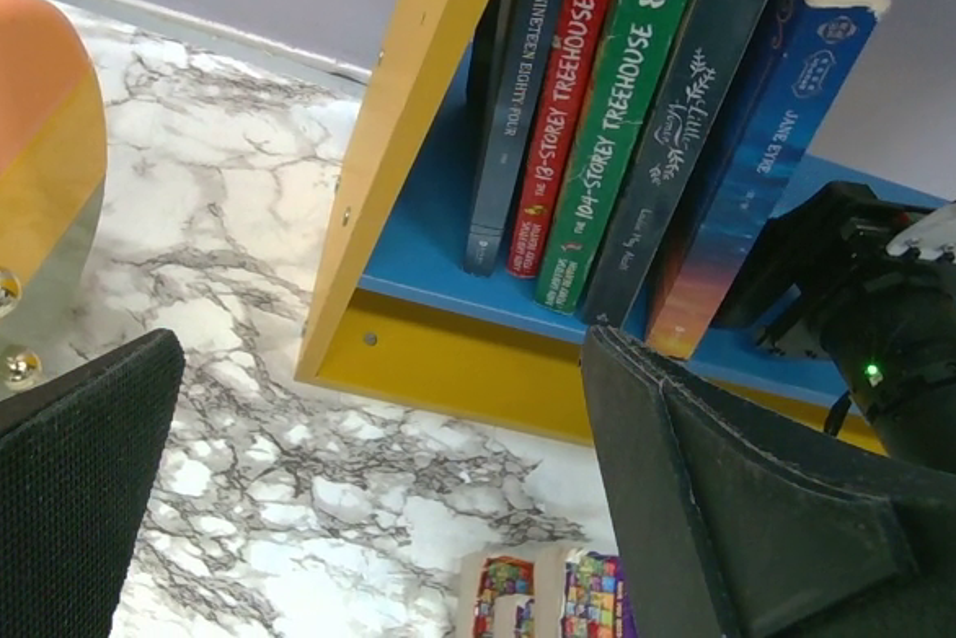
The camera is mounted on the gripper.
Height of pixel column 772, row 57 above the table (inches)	12.4
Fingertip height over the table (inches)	12.0
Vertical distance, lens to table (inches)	17.2
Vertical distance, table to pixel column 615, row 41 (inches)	11.9
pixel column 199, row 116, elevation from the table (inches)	0.0
